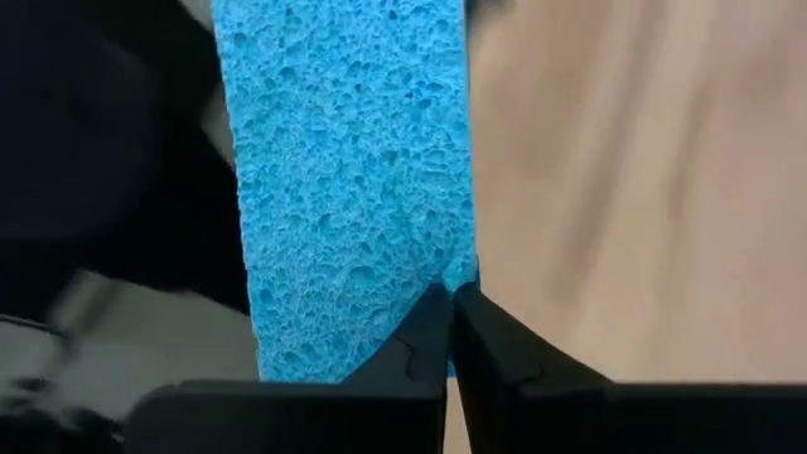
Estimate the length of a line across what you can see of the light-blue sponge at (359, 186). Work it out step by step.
Physical span ≈ 6.3 cm
Edge pixels: (238, 192), (470, 181)
Span in the image = √((470 − 238)² + (192 − 181)²) = 232 px
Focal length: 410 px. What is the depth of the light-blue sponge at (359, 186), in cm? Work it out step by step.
Distance = focal length × physical span ÷ span in the image = 410 × 6.3 ÷ 232 = 11.1 cm
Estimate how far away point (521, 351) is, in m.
0.067
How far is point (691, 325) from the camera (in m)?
0.254
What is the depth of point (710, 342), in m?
0.247
